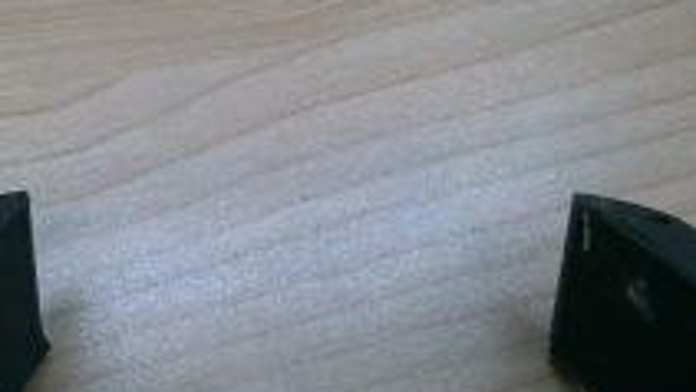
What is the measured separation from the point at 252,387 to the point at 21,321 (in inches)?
1.36

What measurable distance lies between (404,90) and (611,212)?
0.165ft

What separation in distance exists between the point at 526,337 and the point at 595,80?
52 millimetres

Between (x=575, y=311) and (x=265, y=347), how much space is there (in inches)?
1.62

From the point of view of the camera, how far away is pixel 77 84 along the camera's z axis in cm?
11.9

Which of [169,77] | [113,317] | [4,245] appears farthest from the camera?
[169,77]

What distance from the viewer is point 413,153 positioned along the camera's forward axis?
0.403 feet

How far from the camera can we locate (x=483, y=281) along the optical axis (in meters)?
0.113

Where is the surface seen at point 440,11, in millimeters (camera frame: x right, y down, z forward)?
(17, -35, 139)

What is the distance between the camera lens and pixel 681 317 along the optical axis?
0.249 feet

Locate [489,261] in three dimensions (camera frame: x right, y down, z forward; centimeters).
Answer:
(2.1, 1.0, 11.5)

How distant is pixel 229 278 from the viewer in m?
0.107

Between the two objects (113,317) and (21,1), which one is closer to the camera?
(113,317)

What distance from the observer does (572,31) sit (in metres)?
0.141

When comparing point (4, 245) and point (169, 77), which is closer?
point (4, 245)

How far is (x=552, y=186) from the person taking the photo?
12.3 cm

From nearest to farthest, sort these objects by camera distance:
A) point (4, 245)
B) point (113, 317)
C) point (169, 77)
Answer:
1. point (4, 245)
2. point (113, 317)
3. point (169, 77)

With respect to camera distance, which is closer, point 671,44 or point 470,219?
point 470,219

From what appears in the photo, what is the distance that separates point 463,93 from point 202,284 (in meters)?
0.057

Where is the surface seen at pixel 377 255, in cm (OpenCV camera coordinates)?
(0.4, 0.9, 11.3)

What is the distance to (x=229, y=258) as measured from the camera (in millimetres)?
108

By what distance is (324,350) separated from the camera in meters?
0.104
